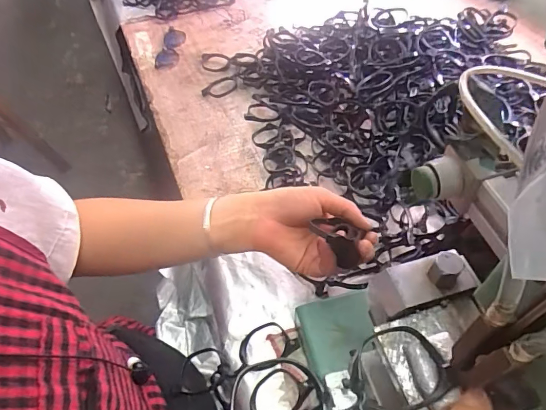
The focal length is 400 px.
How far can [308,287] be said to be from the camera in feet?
1.62

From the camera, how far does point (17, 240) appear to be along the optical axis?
28.3 cm

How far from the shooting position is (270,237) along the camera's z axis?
15.69 inches

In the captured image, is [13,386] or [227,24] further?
[227,24]

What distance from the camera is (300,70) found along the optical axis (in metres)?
0.72

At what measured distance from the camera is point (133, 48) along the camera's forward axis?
85.6 centimetres

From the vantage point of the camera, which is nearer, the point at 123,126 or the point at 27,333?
the point at 27,333

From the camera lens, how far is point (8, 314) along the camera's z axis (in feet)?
0.83

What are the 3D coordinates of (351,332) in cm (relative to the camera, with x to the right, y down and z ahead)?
(8.4, 13.5, 42.3)

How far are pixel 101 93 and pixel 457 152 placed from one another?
2218 mm

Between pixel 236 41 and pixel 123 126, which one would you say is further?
pixel 123 126

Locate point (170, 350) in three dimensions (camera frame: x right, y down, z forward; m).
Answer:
(-0.139, 0.196, 0.538)

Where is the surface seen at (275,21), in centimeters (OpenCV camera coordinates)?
(0.7, -43.2, 94.0)

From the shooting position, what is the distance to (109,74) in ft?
7.37

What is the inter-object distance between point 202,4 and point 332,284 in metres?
0.80

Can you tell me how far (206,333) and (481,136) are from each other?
48.7cm

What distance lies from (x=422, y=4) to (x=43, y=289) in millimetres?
1135

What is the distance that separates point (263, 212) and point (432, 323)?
0.622 ft

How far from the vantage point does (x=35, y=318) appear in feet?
0.89

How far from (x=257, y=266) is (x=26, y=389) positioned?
0.29 meters

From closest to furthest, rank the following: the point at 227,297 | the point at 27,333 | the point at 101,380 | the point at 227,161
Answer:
the point at 27,333 → the point at 101,380 → the point at 227,297 → the point at 227,161

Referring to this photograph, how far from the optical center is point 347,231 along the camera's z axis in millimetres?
371

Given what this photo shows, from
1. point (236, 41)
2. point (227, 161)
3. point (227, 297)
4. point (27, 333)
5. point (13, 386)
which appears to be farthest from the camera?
point (236, 41)
